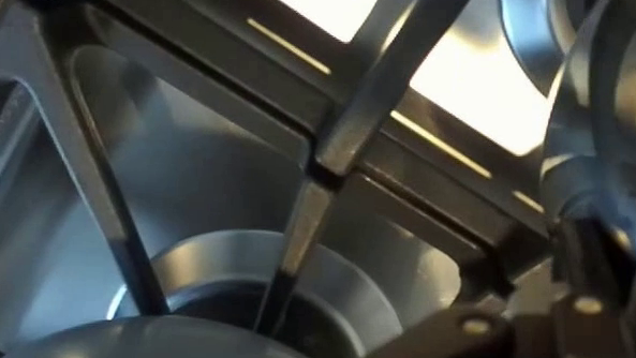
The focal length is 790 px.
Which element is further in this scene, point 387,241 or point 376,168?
point 387,241

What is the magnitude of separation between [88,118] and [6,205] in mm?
100

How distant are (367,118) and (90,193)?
94 millimetres

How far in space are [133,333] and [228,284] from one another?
4.02 inches

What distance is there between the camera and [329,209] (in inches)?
10.40

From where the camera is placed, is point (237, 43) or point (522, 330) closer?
point (522, 330)

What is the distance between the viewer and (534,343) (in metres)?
0.121

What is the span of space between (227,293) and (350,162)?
124 millimetres

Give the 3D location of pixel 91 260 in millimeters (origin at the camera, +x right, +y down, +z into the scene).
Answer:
(-96, 36, 364)

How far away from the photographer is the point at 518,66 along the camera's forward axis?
313mm

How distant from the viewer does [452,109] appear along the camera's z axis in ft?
1.070

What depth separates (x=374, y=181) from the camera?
0.279m

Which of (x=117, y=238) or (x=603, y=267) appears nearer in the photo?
(x=603, y=267)

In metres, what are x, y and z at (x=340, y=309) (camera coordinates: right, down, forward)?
(0.011, 0.058, 0.353)

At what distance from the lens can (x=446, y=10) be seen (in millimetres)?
236

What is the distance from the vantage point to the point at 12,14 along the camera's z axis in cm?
25.1

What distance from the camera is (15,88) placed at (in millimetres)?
276

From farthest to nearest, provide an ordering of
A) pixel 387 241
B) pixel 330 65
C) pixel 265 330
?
pixel 387 241 > pixel 330 65 > pixel 265 330

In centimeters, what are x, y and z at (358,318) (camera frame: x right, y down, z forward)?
(1.9, 6.3, 35.6)

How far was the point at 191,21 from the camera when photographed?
10.81 inches

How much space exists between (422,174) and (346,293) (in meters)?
0.091

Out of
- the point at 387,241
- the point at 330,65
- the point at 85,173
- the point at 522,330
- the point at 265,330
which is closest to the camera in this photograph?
the point at 522,330

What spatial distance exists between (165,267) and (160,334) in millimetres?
119
